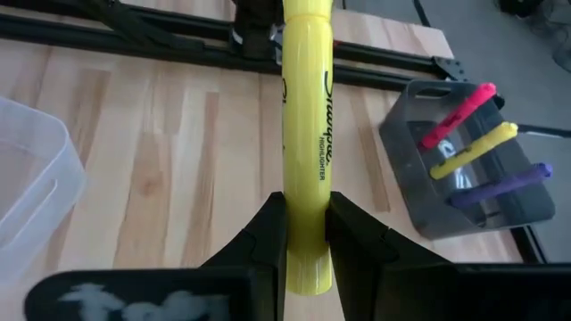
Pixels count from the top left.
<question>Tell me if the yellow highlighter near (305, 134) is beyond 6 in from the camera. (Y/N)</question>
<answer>N</answer>
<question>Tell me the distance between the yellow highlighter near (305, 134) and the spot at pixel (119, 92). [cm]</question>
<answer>33.3 cm</answer>
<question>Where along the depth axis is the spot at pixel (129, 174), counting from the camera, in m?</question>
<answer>0.305 m</answer>
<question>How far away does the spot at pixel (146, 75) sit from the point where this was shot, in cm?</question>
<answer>36.7 cm</answer>
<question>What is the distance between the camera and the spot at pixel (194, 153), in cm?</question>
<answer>33.5 cm</answer>
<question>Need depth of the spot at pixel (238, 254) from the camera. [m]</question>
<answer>0.062 m</answer>
